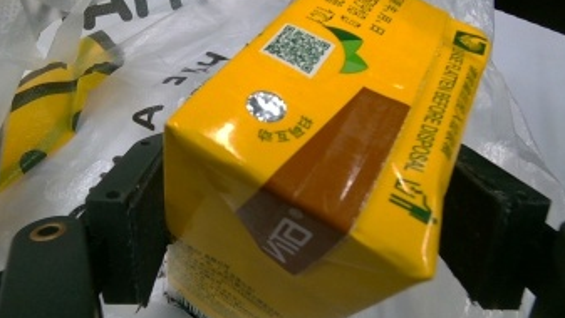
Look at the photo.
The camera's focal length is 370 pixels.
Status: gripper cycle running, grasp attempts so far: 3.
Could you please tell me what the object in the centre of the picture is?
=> A yellow drink carton
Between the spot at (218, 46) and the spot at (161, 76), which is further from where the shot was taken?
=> The spot at (218, 46)
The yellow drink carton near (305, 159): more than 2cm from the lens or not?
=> Yep
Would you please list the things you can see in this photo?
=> Yellow carton, plastic bag, black gripper jaws
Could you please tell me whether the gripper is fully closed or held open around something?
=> The gripper is partly open, with its jaws on either side of a yellow carton.
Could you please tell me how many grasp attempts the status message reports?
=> The status message reports 3 grasp attempts so far.
